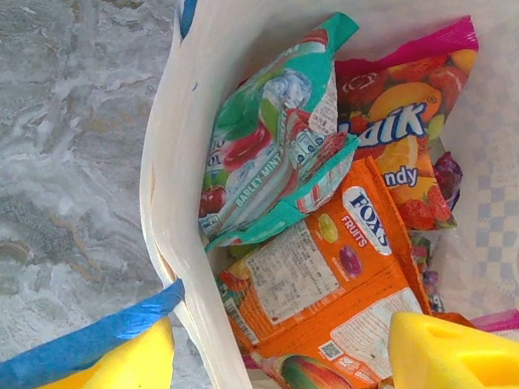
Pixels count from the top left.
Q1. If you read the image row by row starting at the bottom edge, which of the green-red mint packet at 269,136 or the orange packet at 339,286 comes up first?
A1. The orange packet.

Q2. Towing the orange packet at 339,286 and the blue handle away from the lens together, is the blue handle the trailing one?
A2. Yes.

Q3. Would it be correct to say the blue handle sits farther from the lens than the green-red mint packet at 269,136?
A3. No.

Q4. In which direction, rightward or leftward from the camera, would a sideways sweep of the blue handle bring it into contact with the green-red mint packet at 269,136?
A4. Rightward.

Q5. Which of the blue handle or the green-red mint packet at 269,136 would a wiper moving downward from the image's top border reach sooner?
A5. The green-red mint packet.

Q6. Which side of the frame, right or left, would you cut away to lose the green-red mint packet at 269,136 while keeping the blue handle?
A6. Right.

